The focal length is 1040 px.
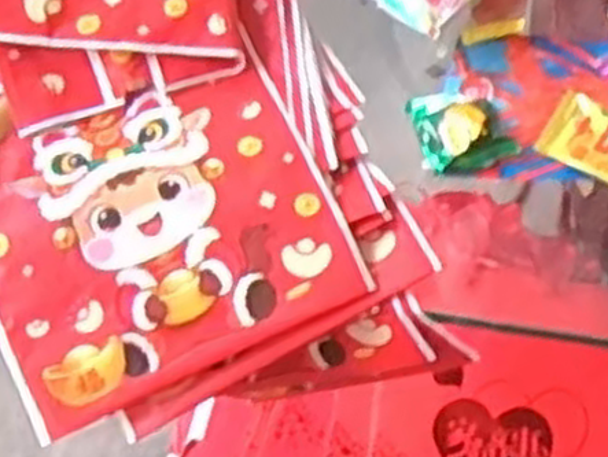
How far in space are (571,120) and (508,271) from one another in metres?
0.380

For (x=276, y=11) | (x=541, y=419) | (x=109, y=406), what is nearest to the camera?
(x=109, y=406)

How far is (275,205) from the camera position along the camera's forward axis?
43.8 cm

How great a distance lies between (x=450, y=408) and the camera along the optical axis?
76.8 cm

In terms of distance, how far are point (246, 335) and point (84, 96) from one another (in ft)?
0.445

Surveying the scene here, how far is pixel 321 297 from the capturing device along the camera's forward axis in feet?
1.416

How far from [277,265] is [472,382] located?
15.08 inches

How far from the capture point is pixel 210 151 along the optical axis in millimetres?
454

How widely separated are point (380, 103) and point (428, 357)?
1.753ft

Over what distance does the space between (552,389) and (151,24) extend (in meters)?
0.444

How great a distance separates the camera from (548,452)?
75.3 cm

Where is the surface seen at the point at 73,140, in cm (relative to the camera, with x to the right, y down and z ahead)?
(-10.0, -3.9, 46.6)

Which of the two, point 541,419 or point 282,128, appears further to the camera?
point 541,419

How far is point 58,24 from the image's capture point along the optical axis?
475mm

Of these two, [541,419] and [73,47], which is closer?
[73,47]

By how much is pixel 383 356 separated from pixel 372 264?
4.6 cm

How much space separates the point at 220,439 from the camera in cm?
84.2

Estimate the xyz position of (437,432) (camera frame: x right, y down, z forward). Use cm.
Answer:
(9.8, 15.0, 76.1)

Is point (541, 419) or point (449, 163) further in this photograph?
point (541, 419)

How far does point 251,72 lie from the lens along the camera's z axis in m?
0.481

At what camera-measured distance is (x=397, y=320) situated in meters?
0.436

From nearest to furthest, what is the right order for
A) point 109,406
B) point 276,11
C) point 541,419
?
point 109,406
point 276,11
point 541,419

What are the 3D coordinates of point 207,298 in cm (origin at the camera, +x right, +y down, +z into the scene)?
(-3.9, 2.9, 43.2)
